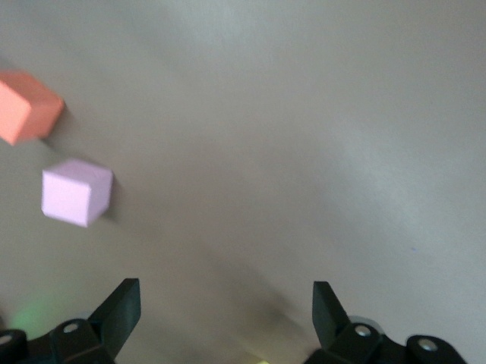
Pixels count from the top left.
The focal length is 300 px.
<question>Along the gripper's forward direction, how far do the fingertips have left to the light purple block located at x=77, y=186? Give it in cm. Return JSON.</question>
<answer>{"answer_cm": 21.0}</answer>
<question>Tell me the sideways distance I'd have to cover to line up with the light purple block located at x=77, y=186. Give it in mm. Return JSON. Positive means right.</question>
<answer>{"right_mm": -203}</answer>
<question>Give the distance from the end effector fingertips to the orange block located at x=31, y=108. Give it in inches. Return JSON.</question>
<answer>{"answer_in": 13.2}</answer>
